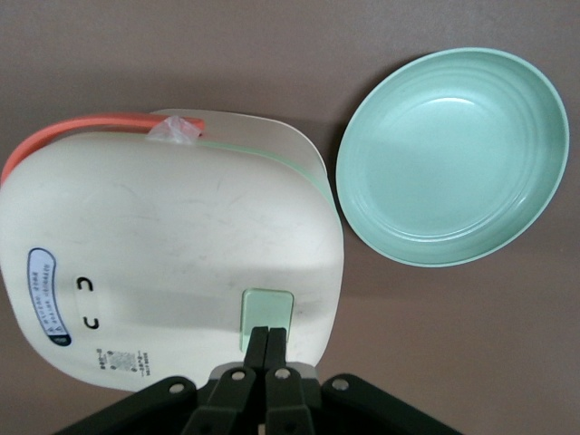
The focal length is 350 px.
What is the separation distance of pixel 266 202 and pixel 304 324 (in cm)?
7.2

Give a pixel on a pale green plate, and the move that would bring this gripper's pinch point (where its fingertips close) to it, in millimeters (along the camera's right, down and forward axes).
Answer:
(452, 154), offset (156, -112, 166)

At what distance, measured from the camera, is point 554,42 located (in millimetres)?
286

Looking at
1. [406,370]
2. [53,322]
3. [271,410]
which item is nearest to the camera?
[271,410]

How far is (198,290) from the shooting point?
0.17 metres

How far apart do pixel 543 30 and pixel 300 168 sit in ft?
0.84

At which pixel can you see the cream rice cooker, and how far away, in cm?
[173,272], 17.0 cm

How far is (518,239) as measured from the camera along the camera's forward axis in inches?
14.21

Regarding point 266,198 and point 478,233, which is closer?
point 266,198

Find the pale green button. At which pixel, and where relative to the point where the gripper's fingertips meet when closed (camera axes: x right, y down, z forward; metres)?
(268, 310), offset (-0.003, -0.006, 0.023)

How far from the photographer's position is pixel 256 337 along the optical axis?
138mm

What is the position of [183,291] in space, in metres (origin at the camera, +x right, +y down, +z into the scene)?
(-0.055, 0.037, 0.175)

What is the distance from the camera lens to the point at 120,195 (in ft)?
0.52

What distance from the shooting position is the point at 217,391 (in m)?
0.10

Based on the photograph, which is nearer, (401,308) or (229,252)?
(229,252)

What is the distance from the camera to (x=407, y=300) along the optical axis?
0.40 m

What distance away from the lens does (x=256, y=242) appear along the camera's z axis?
164mm

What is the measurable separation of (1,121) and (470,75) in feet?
1.41

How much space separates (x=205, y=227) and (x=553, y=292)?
40.7 centimetres

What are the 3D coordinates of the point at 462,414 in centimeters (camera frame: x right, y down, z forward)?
(23.1, 26.9, 47.3)
